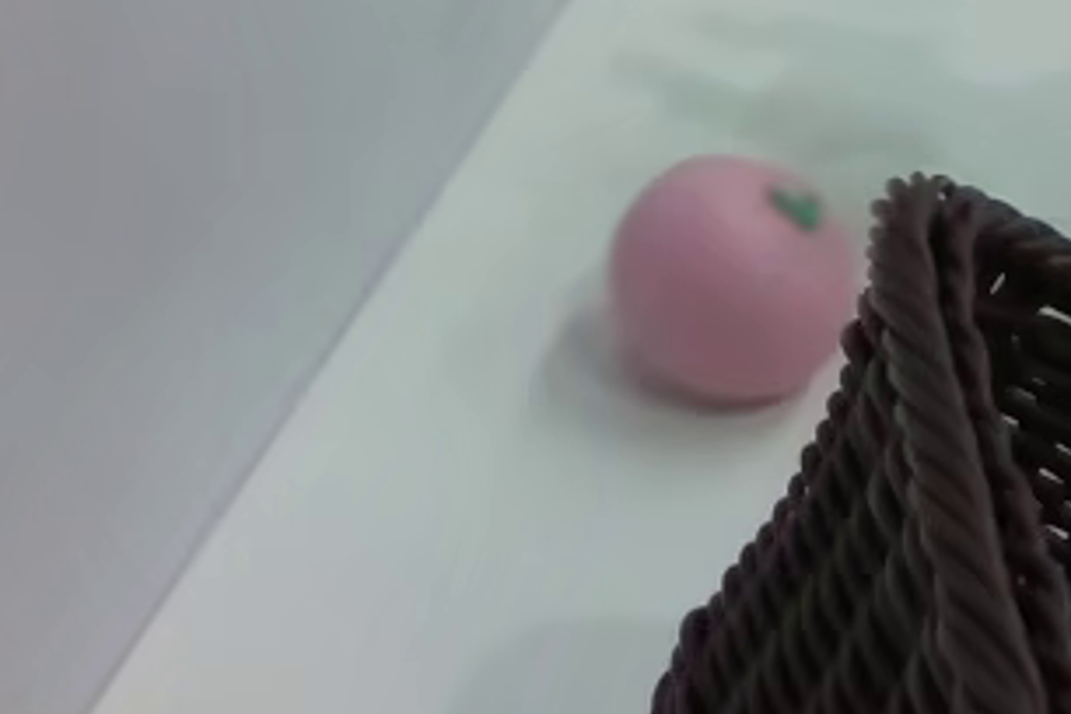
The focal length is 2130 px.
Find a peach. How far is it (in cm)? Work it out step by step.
Pixel: (736, 285)
Edge pixels: (696, 403), (765, 161)
Span in pixels = √((765 − 696)² + (403 − 161)²) = 252 px
True span ≈ 6.4 cm
Depth = focal length × true span ÷ span in pixels = 2130 × 6.4 ÷ 252 = 54.1 cm
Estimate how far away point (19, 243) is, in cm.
37.0
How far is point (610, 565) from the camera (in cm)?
50.3
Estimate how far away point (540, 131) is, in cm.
63.7
